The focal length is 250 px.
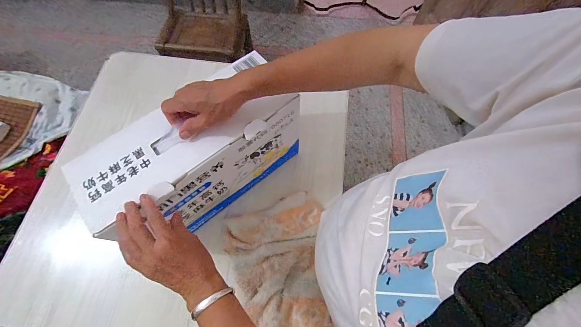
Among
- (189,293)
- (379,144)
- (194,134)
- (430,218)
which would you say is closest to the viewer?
(430,218)

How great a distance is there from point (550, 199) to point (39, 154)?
122.5 centimetres

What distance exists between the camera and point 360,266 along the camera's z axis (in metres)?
0.263

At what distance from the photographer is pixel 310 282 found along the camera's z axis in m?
0.471

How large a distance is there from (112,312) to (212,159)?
0.418 m

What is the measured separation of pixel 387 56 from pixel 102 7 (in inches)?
87.67

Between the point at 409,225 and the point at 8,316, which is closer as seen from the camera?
the point at 409,225

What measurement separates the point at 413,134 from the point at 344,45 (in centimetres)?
117.5

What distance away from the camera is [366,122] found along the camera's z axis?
4.516 feet

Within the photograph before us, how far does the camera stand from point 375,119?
1.375 meters

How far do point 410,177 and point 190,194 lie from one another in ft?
1.054

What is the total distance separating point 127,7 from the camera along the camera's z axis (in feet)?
5.706

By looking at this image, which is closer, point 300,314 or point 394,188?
point 394,188

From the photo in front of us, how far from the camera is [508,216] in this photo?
0.162 m

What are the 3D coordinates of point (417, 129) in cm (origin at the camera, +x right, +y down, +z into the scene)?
(66.0, -17.5, 131.8)

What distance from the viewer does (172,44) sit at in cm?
119.8

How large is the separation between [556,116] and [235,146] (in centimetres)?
34.2

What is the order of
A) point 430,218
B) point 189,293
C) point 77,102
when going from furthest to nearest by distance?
point 77,102 → point 189,293 → point 430,218

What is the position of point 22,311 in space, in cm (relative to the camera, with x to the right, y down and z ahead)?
(-50.2, 27.8, 47.7)

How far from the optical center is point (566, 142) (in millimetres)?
155

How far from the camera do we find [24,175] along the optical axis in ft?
2.608

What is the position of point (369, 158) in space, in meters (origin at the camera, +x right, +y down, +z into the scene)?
(0.416, -0.029, 1.331)

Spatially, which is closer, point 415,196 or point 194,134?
point 415,196
